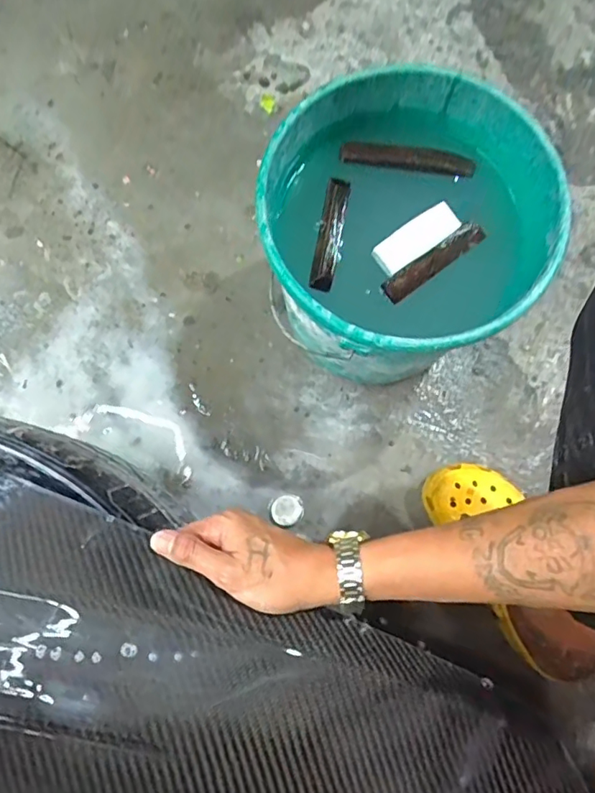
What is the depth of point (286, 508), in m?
0.661
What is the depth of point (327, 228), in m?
0.531
